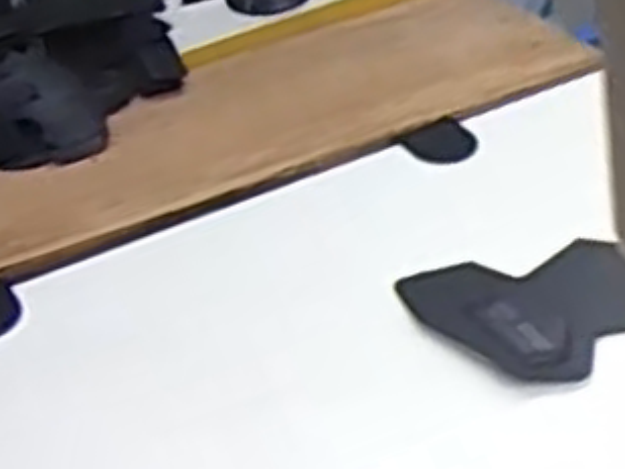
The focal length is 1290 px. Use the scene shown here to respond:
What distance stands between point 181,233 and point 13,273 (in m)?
0.094

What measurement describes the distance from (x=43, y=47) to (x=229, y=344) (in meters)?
0.326

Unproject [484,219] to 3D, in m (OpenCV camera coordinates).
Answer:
(0.091, -0.008, 0.691)

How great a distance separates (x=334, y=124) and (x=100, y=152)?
0.143 meters

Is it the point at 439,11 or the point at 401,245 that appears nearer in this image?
the point at 401,245

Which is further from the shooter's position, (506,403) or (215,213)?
(215,213)

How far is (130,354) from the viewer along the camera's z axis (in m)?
0.634

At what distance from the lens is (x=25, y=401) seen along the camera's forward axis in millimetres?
610

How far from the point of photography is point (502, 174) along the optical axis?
0.724 m

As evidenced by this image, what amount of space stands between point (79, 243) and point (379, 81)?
0.234 m

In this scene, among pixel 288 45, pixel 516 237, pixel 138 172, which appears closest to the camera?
pixel 516 237

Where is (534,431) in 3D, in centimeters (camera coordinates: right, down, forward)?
(9.9, 8.7, 57.7)

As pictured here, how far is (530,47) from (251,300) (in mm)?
301

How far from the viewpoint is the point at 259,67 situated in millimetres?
866

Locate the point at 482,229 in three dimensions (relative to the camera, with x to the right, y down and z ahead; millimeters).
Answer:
(89, -3, 684)

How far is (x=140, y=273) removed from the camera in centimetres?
68.6

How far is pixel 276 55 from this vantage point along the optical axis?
2.890 feet

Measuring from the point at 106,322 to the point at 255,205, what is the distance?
12.0 cm

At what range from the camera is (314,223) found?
0.708 meters

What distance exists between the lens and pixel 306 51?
885 mm

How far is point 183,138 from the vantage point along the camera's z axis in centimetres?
78.5

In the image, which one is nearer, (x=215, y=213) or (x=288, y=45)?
(x=215, y=213)

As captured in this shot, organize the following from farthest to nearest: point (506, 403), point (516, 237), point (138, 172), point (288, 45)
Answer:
point (288, 45)
point (138, 172)
point (516, 237)
point (506, 403)
